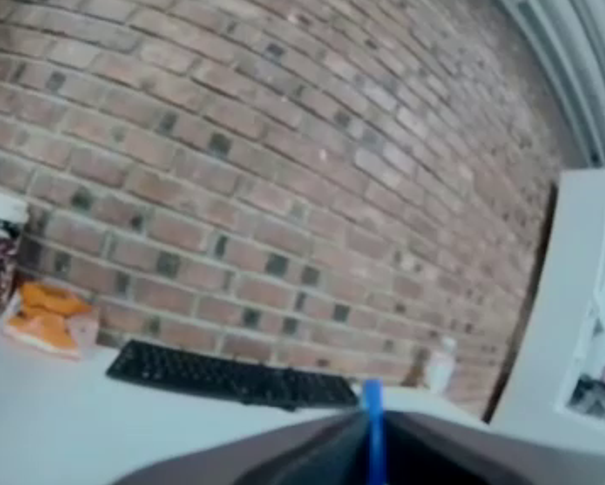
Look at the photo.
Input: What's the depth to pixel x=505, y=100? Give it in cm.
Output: 76.9
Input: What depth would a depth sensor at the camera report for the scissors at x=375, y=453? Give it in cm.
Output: 8.3
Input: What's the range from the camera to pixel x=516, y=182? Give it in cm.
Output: 80.2
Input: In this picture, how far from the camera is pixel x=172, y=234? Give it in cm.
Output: 45.6
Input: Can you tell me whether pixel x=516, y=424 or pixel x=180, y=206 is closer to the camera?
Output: pixel x=180, y=206
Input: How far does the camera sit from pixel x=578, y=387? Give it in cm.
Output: 61.6
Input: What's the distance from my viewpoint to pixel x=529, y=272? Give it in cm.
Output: 88.0
